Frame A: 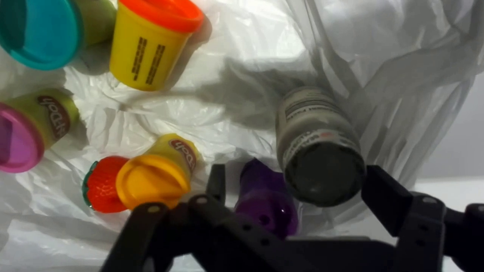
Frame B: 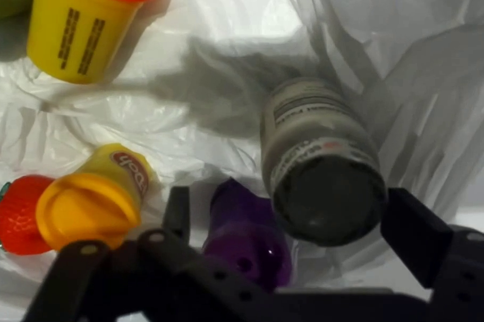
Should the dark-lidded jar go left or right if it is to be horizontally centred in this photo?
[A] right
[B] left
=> B
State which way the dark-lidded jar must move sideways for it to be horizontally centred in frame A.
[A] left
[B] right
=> A
